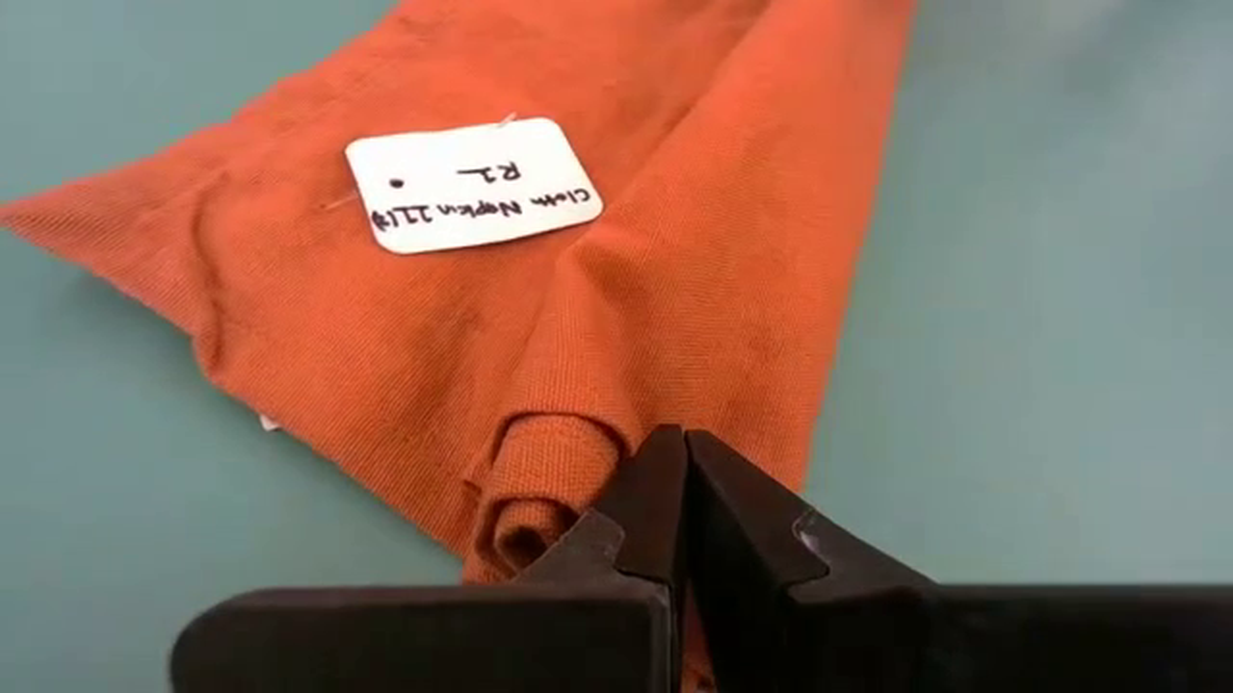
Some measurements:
Measured from the camera, the farther of the white tag at pixel <486, 183> and the towel is the white tag.
The actual length of the white tag at pixel <486, 183> is close to 5.2cm.
